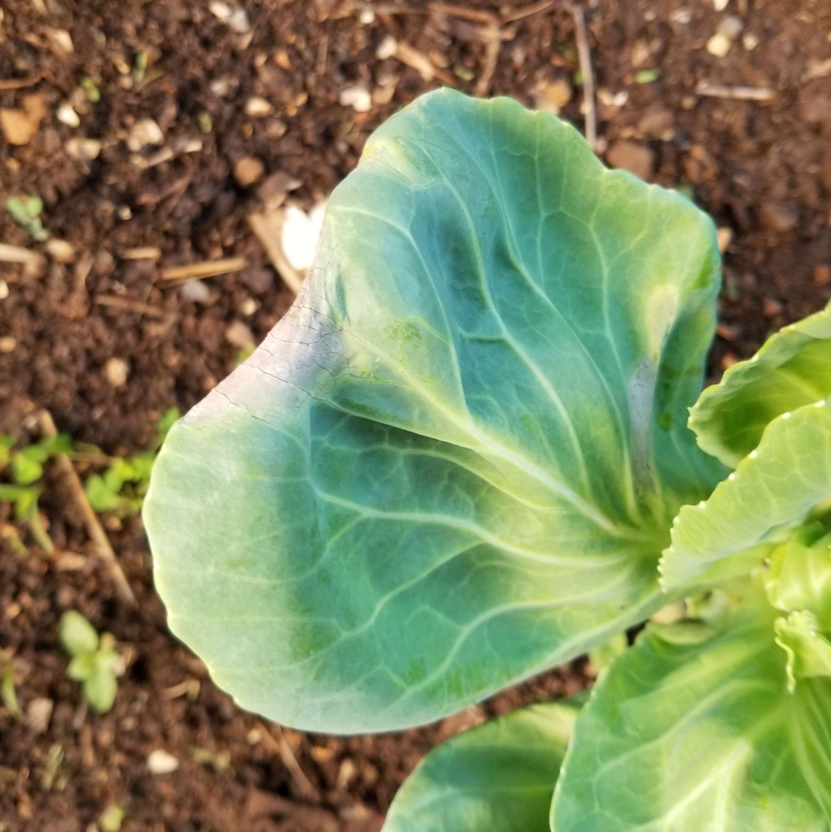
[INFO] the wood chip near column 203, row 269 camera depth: 0.391 m
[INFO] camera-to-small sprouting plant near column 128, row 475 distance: 0.378 m
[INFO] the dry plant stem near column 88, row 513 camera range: 0.381 m
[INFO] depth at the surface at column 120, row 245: 0.385 m
